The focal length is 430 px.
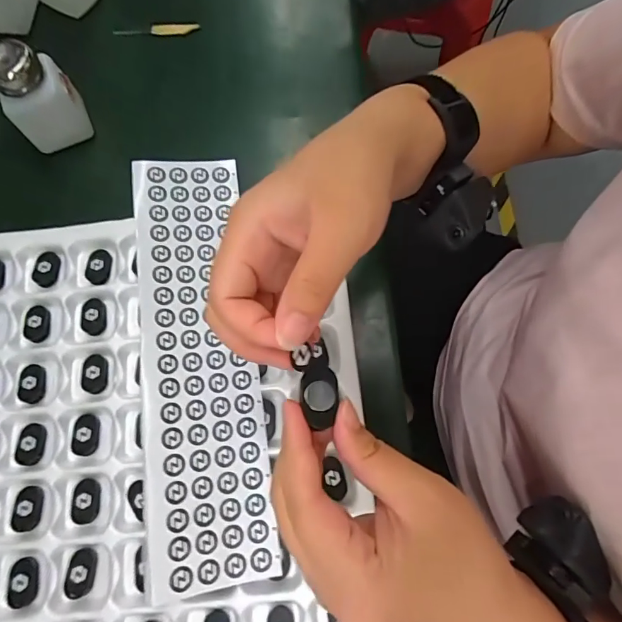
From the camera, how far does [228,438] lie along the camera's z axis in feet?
0.961

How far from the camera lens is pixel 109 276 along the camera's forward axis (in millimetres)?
340

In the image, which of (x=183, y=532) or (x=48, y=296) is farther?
(x=48, y=296)

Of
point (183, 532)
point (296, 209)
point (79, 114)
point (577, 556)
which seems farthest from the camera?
point (79, 114)

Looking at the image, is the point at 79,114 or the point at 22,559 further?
the point at 79,114

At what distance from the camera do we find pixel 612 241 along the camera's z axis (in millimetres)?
256

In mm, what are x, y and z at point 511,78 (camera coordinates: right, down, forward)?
(136, -159, 293)

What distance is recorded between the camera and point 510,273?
0.428 meters

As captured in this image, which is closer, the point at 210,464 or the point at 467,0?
the point at 210,464

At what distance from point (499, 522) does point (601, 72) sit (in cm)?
30.8

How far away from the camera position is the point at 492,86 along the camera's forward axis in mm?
296

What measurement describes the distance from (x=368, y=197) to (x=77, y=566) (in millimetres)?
300

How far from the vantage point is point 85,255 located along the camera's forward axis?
350mm

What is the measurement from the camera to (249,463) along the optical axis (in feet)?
0.954

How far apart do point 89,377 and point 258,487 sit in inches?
5.85

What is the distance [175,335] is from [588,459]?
26.8 cm

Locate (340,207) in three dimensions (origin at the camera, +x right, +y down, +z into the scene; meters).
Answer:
(0.012, -0.045, 0.186)

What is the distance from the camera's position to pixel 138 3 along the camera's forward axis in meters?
0.446

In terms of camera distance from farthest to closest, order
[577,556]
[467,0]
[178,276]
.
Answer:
1. [467,0]
2. [178,276]
3. [577,556]

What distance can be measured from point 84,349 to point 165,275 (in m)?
0.085

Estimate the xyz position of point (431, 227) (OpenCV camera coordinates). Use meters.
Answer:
(0.071, -0.049, 0.254)

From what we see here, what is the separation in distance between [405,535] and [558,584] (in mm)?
119

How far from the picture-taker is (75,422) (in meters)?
0.310
